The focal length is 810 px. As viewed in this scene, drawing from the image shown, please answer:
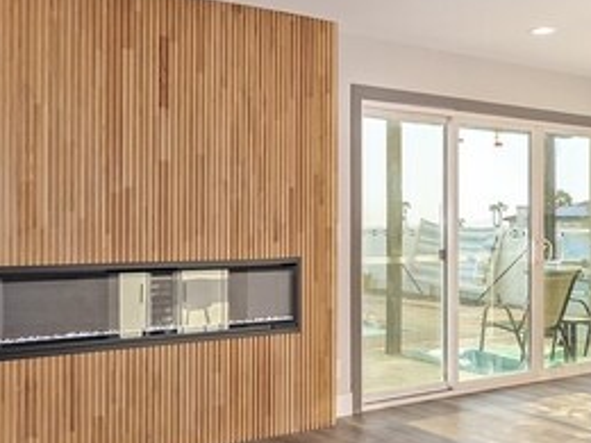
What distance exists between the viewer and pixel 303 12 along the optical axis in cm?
467

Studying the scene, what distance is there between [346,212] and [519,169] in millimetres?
1773

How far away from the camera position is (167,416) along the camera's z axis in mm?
4289

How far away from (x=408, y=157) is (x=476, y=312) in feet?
4.25

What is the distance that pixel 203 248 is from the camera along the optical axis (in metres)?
4.40

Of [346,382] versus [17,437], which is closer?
[17,437]

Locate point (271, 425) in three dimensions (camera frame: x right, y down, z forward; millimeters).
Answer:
(-139, 1162, 4693)

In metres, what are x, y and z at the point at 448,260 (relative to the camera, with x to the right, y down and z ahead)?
(1.07, 0.27, 5.75)

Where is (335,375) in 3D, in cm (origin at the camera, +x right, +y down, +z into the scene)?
(24, 93, 499)

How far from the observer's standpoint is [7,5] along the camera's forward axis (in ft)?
12.2

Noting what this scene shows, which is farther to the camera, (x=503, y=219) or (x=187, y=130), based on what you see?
(x=503, y=219)

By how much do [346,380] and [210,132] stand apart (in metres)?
1.88

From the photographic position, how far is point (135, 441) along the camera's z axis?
4173 mm

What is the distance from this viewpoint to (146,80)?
4157mm

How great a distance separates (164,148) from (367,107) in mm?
1627

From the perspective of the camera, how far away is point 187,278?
14.4 ft

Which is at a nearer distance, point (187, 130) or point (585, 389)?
point (187, 130)

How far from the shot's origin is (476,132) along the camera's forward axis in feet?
19.6

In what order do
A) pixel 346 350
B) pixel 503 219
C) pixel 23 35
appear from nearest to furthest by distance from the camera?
pixel 23 35, pixel 346 350, pixel 503 219

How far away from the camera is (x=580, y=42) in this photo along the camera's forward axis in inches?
211

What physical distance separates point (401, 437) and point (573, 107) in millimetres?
3293

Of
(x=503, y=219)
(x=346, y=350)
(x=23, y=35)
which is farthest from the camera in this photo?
(x=503, y=219)

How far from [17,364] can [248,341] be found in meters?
1.31
